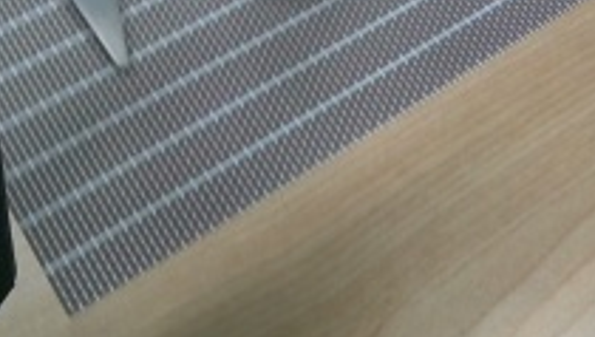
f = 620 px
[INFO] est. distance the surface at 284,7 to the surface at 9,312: 105 mm.
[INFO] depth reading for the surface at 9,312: 138 mm.
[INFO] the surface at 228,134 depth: 157 mm.
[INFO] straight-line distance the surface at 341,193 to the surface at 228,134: 33 mm.
